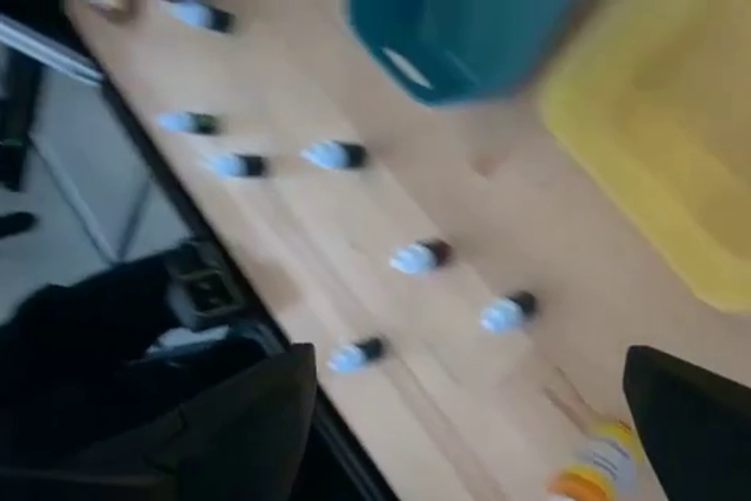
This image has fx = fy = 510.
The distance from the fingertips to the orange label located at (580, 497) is 16.0 cm.
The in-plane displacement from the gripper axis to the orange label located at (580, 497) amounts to 5.9 cm right and 11.9 cm down.
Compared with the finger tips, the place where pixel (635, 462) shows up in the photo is lower.
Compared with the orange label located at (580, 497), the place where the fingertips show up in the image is higher.
